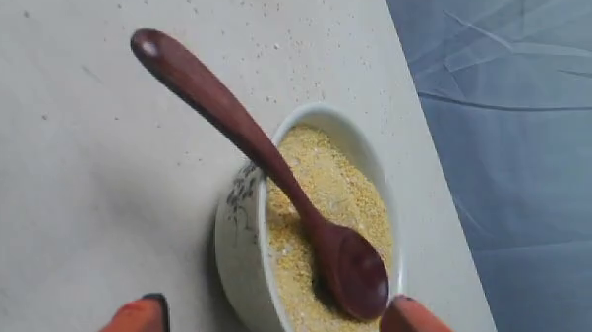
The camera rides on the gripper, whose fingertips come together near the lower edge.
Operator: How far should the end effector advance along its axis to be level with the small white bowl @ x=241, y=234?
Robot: 7 centimeters
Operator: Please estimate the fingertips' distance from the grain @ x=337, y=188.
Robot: 13 centimeters
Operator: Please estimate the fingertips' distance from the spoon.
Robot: 11 centimeters
